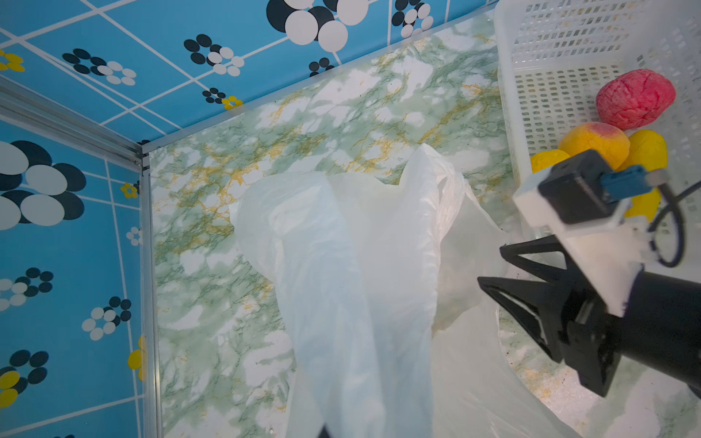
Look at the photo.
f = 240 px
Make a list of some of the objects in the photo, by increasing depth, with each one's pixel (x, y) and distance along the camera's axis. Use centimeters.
1. yellow lemon: [648, 149]; 30.5 cm
2. red fruit: [635, 99]; 31.4 cm

